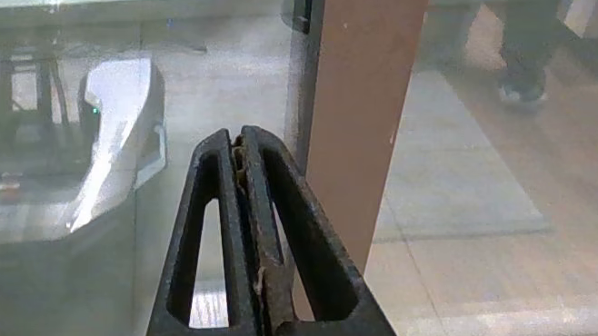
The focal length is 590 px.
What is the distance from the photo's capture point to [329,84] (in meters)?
0.57

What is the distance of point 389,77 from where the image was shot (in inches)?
22.62

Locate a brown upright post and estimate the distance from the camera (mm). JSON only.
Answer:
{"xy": [379, 19], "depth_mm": 529}

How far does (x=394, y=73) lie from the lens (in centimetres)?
57.2

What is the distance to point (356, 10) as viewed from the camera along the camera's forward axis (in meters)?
0.52

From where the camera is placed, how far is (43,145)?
647 millimetres

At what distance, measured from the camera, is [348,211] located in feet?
2.28
